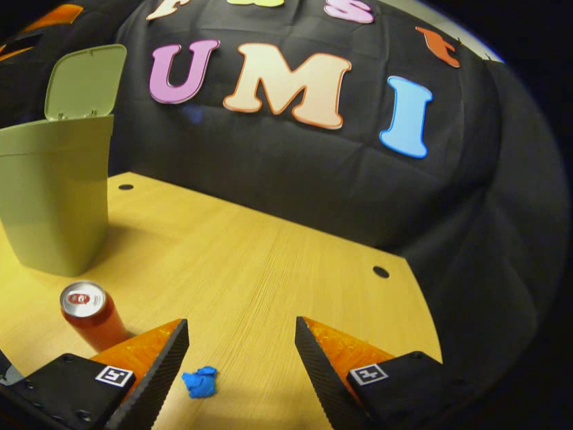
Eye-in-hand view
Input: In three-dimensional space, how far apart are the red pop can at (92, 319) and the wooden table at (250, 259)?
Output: 36.2 cm
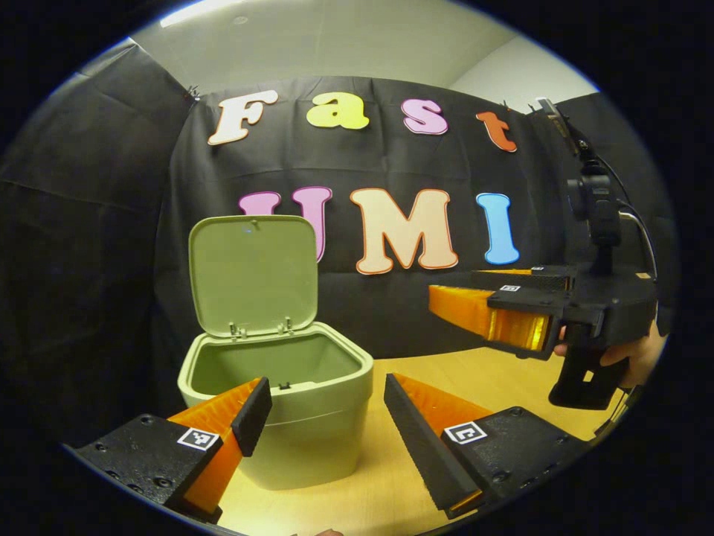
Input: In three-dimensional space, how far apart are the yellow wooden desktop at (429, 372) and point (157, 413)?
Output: 98.0 cm
